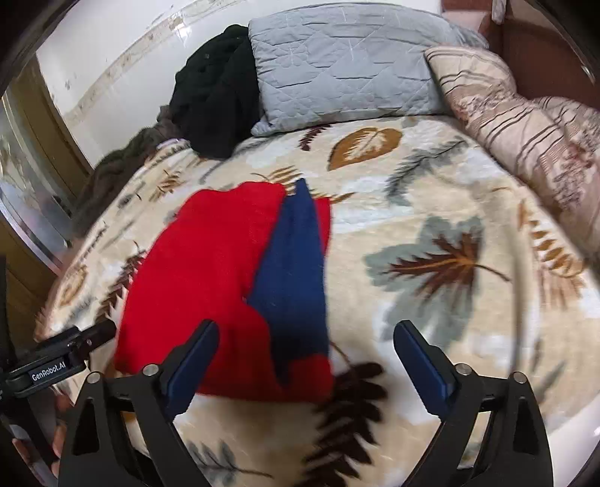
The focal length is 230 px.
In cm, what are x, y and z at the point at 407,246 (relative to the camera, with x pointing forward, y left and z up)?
(21.9, -10.5, 1.1)

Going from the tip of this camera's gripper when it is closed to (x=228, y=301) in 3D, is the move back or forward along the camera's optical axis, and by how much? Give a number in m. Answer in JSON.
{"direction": "forward", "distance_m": 0.038}

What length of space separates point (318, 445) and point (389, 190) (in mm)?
293

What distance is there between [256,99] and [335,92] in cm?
19.8

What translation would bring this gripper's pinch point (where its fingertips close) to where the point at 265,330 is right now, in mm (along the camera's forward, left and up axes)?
(19, 27, -13)

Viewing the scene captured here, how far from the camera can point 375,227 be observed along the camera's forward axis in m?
0.247

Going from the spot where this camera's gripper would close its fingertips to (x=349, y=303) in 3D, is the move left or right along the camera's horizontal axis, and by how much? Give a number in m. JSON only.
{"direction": "right", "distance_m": 0.039}

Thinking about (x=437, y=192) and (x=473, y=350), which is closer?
(x=473, y=350)

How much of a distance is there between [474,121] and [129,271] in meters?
0.679

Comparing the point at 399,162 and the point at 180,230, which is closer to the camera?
the point at 180,230

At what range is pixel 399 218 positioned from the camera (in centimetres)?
24.5

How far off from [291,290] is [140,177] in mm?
711

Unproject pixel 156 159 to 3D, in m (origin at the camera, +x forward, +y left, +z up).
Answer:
(0.588, 0.476, 0.316)

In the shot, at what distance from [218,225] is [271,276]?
0.088m

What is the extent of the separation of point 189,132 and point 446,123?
0.631 metres

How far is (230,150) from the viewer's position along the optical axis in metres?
0.473

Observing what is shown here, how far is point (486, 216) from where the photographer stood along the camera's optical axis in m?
0.203

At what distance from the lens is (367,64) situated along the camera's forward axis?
365 millimetres

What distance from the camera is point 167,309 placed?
0.168m

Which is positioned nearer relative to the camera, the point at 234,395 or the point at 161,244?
the point at 234,395

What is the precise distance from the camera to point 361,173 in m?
0.323

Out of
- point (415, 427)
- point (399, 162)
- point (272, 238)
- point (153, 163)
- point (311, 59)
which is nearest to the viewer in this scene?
point (415, 427)

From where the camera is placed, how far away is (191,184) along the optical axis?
45.4cm

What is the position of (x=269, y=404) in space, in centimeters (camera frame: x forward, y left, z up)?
(15.9, 2.8, -12.0)

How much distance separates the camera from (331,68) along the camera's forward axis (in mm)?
379

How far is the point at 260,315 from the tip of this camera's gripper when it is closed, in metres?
0.046

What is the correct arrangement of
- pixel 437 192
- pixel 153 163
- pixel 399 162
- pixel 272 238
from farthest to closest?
1. pixel 153 163
2. pixel 399 162
3. pixel 437 192
4. pixel 272 238
